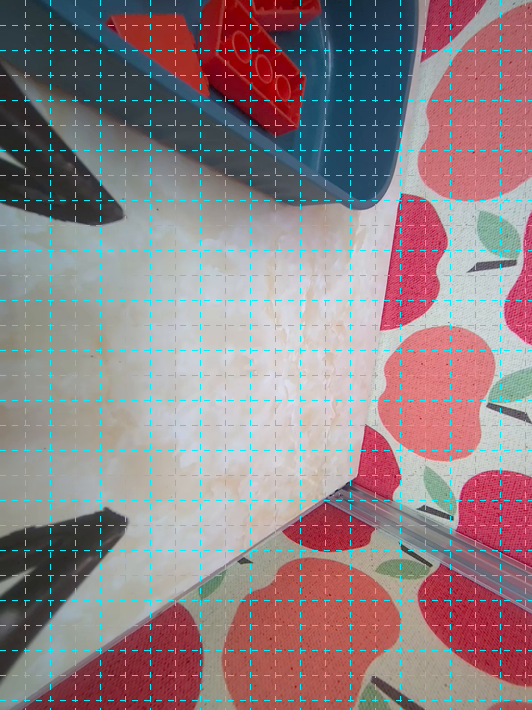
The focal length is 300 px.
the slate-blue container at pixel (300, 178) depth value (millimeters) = 168
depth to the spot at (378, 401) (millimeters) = 454
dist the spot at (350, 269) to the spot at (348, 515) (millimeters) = 373
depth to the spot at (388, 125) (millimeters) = 223
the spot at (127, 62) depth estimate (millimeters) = 104
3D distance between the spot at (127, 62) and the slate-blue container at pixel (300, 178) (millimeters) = 88
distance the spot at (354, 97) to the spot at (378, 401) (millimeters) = 361
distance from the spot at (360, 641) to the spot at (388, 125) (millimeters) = 452
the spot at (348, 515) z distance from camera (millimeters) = 455
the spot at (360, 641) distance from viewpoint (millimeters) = 275
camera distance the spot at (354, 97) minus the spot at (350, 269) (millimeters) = -92
